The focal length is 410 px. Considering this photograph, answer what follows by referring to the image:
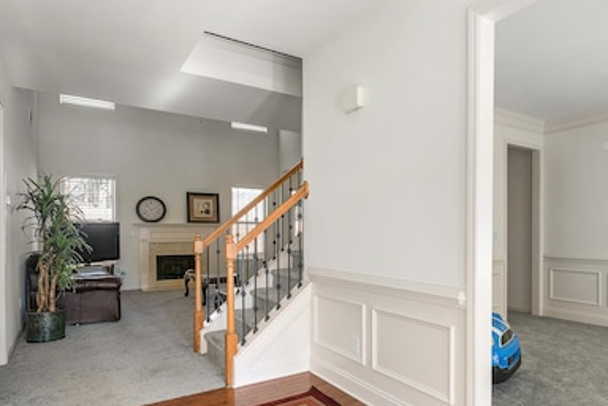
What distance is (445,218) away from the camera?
2.18 meters

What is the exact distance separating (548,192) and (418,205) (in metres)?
4.01

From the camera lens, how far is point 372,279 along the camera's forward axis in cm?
270

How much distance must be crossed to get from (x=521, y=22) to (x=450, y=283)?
6.99 ft

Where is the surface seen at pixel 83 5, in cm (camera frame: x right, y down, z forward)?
(-138, -126, 314)

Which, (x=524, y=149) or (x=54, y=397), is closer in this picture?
(x=54, y=397)

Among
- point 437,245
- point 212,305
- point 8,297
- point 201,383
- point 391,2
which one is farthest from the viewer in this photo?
point 212,305

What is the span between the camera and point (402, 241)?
2499mm

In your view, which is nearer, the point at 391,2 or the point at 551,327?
the point at 391,2

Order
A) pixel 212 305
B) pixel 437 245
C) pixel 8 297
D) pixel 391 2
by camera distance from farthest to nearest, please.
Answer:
pixel 212 305 > pixel 8 297 > pixel 391 2 > pixel 437 245

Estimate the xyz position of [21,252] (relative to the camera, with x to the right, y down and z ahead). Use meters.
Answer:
(-3.23, 0.63, 5.52)

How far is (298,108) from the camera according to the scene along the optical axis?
484 cm

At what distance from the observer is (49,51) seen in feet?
12.9

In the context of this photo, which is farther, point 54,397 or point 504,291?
point 504,291

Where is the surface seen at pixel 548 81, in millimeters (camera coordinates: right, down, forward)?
(2527, -1244, 3992)

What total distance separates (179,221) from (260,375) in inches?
252

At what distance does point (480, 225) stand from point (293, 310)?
6.22ft

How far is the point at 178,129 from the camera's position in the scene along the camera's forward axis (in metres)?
9.39

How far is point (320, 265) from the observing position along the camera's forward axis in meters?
3.38

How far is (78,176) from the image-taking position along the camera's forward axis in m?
8.64

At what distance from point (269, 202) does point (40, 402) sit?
4.14m

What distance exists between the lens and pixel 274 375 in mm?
3310

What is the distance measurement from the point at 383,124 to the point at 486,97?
0.80 metres
